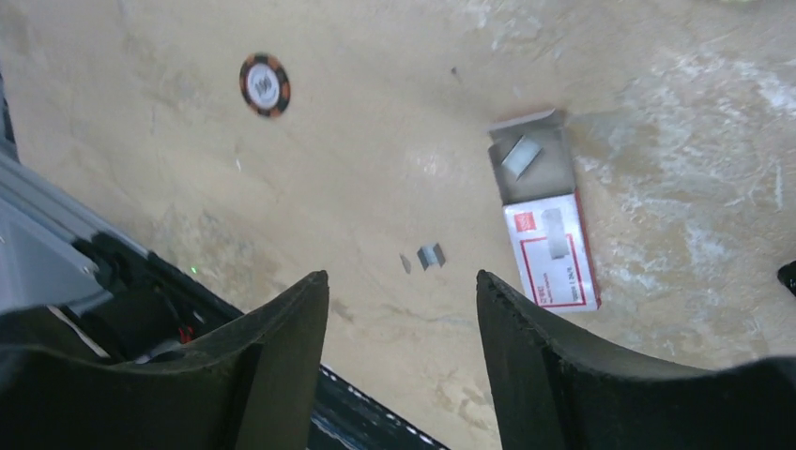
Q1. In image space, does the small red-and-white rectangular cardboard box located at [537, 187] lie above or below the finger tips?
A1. above

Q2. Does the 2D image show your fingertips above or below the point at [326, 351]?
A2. above

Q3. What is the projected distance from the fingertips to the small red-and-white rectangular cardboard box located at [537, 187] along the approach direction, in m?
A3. 0.078 metres

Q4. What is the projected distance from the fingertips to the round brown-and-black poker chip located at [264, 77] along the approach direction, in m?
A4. 0.170 metres

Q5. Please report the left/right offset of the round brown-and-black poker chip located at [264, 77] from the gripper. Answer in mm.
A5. left by 89 millimetres

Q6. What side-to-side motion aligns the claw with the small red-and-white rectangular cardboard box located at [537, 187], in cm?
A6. right by 7.0 centimetres

